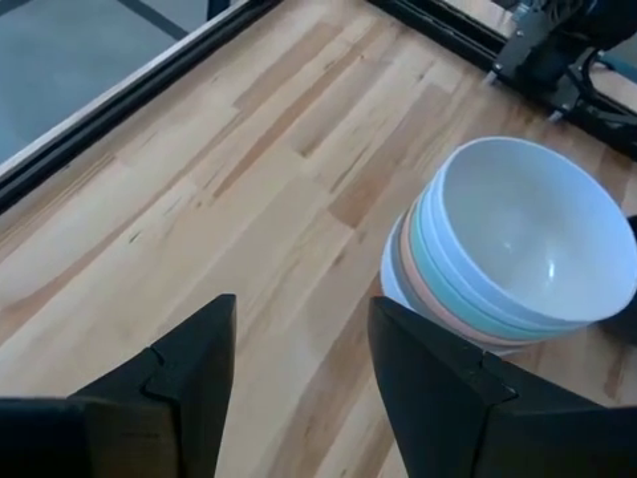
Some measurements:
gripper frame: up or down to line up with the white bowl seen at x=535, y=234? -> Down.
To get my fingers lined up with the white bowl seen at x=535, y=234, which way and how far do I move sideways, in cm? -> Right 20.5 cm.
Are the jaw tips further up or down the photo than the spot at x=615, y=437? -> Up.
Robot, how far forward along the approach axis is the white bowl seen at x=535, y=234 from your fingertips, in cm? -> About 23.4 cm.
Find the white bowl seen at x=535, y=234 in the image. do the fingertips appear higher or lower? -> Lower.
